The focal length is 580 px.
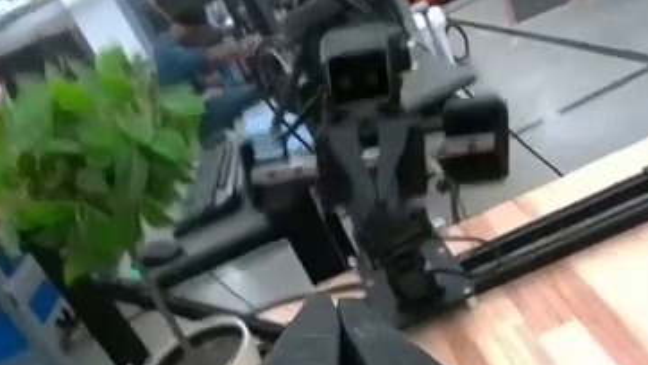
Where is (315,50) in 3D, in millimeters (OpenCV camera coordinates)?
(-7, -103, 469)

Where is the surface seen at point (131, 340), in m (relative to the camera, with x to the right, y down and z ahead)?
(-0.240, 0.198, 0.699)

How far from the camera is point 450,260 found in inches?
30.11

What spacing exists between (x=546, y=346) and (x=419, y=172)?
310 millimetres

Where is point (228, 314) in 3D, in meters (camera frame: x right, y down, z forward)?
(-0.125, 0.171, 0.738)

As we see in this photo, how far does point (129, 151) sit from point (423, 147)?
0.794 feet

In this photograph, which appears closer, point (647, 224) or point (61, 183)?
point (61, 183)

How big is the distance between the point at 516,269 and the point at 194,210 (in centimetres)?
79.1

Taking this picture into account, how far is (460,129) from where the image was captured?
0.431 m

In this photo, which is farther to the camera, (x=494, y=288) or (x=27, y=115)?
(x=494, y=288)

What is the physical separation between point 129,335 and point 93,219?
0.849ft

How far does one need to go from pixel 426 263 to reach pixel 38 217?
47.7 centimetres

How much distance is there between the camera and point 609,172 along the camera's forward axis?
841 mm

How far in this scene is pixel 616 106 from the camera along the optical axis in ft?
9.505

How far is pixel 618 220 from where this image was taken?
0.732 metres

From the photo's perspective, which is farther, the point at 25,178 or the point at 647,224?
the point at 647,224

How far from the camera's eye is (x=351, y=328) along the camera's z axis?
8.9 centimetres

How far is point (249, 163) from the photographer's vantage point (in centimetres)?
44.9

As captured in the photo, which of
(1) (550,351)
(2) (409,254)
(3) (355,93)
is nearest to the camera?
(3) (355,93)

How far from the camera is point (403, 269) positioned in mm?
737

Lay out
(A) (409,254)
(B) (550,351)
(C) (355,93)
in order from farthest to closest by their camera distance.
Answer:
(A) (409,254) → (B) (550,351) → (C) (355,93)

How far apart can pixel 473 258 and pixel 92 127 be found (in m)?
0.530

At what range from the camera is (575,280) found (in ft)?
2.247
